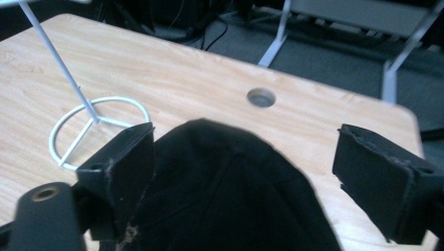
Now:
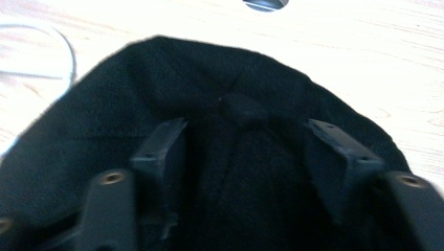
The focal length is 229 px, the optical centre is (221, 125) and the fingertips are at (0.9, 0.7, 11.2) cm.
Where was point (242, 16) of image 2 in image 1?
[247, 109]
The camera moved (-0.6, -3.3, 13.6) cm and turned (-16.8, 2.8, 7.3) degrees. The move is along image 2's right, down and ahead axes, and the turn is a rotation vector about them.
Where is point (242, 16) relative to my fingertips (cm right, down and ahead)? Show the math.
In image 1: (247, 109)
Lens distortion: small
Without the rotation = (247, 109) rotated by (16.8, -2.8, -7.3) degrees = (230, 36)
Parallax in y = 36 - 16 = 20 px
Pixels from centre = 36 - 125 = -89 px
Depth = (focal length · move down - pixels from centre · move ahead) / parallax = (229 · (-3.3) - (-89) · 13.6) / 20 = (-755.7 - (-1210.4)) / 20 = 454.7 / 20 = 22.7 cm
Right of the camera = (x - centre x) · depth / focal length = (242 - 221) · 22.7 / 229 = 2.1 cm
Down from the camera = (y - centre y) · depth / focal length = (16 - 125) · 22.7 / 229 = -10.8 cm
From the fingertips = (right, down, depth) - fingertips = (2.1, -10.8, 22.7) - (0.9, 0.7, 11.2) = (1.2, -11.5, 11.5) cm
Is that point where the fingertips would close? no
